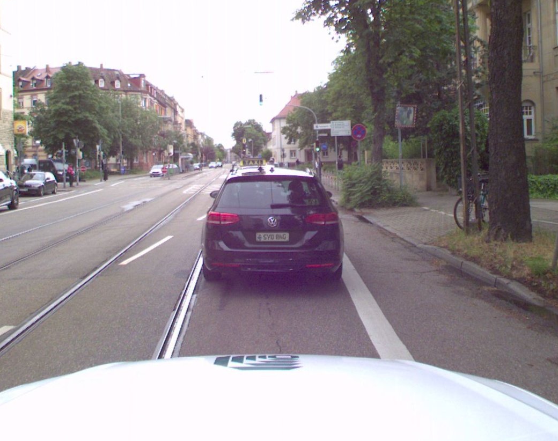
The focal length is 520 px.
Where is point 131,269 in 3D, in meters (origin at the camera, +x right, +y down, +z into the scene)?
(-2.16, 0.68, 7.59)

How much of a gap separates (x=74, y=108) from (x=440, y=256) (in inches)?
2174

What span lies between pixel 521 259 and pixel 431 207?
8.82 m

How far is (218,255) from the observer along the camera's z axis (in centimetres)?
590

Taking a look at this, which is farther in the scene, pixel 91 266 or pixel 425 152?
pixel 425 152

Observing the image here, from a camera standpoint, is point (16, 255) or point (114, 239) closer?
point (16, 255)

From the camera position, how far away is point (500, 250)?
25.8 ft

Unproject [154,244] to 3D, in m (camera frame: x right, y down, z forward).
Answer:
(-2.36, 0.42, 9.78)

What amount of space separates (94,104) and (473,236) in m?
55.2

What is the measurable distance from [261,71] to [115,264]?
115 feet

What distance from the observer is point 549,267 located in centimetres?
676

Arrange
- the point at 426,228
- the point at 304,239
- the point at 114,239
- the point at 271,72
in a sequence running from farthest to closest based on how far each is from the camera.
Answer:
the point at 271,72 > the point at 426,228 > the point at 114,239 > the point at 304,239

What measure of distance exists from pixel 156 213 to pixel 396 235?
25.5 ft

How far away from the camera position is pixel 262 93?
37216 millimetres

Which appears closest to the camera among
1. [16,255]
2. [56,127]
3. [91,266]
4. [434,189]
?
[91,266]

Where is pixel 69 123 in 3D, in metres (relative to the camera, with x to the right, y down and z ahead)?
(-23.64, -10.81, 56.31)

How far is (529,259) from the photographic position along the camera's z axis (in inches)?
272

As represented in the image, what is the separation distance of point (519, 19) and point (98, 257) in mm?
7794

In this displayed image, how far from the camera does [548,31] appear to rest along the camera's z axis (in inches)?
923

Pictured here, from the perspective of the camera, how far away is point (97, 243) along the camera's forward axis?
10.2 metres

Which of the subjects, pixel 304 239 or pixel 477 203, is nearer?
pixel 304 239

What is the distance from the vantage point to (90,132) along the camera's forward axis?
188 feet

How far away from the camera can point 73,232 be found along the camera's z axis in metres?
12.1
